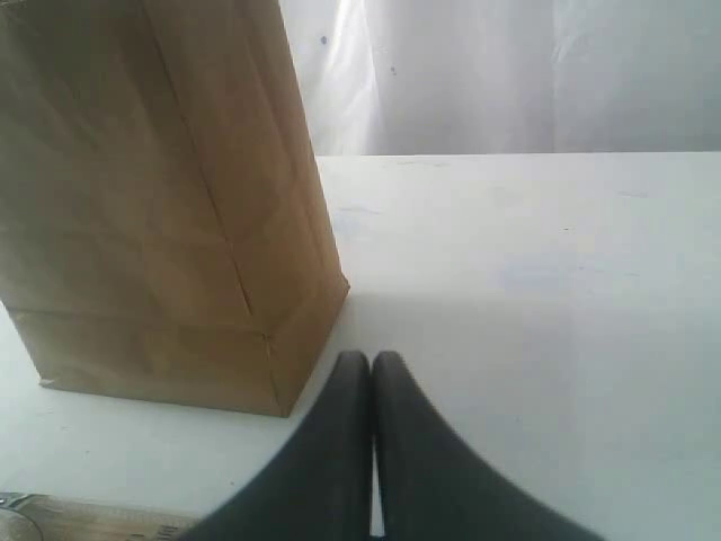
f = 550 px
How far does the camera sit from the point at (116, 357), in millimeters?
360
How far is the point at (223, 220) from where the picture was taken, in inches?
11.5
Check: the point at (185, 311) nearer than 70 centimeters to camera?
yes
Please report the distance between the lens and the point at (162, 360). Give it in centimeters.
34.6
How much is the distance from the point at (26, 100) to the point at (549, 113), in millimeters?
604
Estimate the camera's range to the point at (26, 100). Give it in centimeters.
26.5
